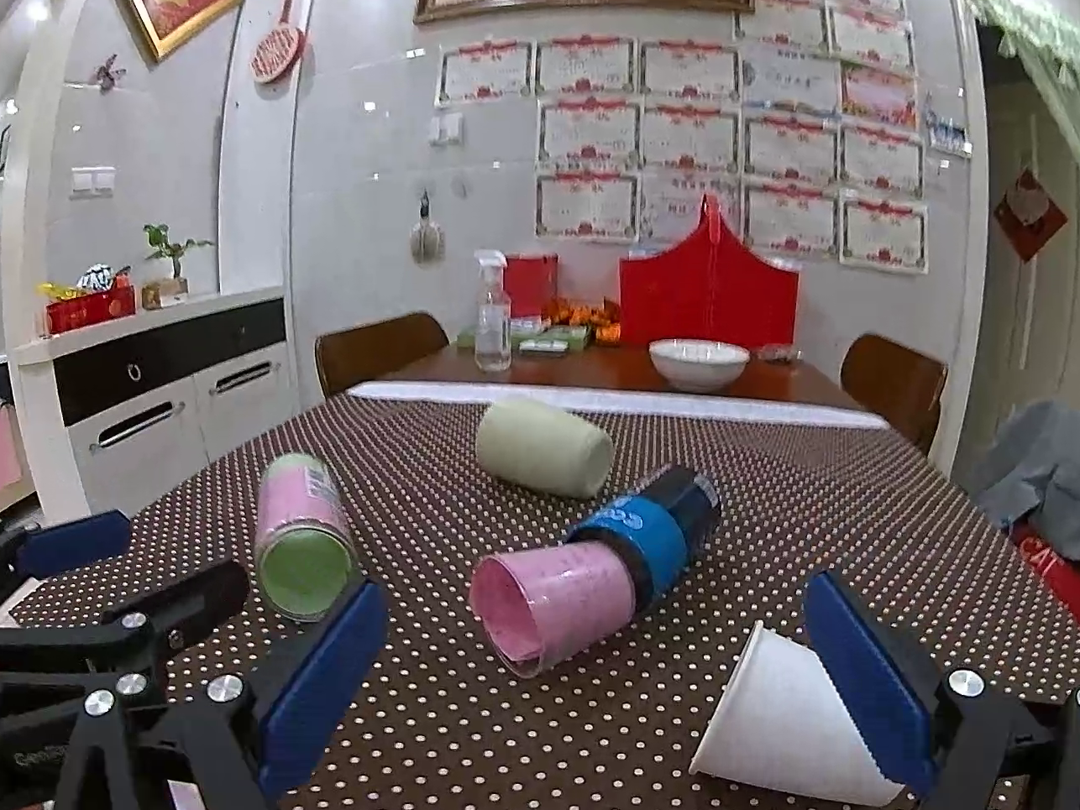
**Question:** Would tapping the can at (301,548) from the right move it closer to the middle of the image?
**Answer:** no

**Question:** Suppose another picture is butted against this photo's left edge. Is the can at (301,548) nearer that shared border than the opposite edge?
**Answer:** yes

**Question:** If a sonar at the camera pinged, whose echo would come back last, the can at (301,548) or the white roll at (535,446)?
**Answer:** the white roll

